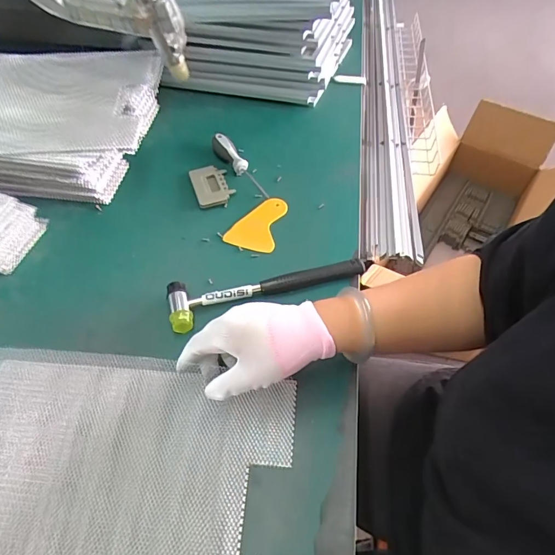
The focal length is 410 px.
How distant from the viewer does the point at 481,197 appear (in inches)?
51.54

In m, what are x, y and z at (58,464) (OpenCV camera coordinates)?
(-0.206, 0.176, 0.385)

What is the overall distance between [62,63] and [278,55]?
1.124ft

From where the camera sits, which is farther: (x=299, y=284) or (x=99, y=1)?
(x=299, y=284)

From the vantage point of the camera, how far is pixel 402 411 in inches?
22.13

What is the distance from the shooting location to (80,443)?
39.2 cm

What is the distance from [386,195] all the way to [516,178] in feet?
1.634

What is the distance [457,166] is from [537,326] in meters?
1.194

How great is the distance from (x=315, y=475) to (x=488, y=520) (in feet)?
0.571

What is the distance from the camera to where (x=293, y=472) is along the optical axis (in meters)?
0.392

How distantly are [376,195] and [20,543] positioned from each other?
923 millimetres

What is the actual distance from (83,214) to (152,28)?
43.1cm

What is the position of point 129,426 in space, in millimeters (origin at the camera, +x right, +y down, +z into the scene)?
(-144, 145, 400)

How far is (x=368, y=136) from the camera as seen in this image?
0.952m

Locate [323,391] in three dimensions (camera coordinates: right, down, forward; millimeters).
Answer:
(48, 120, 430)

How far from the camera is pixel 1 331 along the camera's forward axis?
0.479m

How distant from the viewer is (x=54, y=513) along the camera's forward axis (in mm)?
369

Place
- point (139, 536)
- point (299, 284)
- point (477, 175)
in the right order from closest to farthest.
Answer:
point (139, 536) < point (299, 284) < point (477, 175)

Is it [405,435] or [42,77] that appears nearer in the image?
[405,435]

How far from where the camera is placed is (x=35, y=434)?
391 millimetres

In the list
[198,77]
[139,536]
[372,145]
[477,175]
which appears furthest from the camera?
[477,175]

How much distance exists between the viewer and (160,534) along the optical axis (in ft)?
1.203

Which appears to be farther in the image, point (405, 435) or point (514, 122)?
point (514, 122)
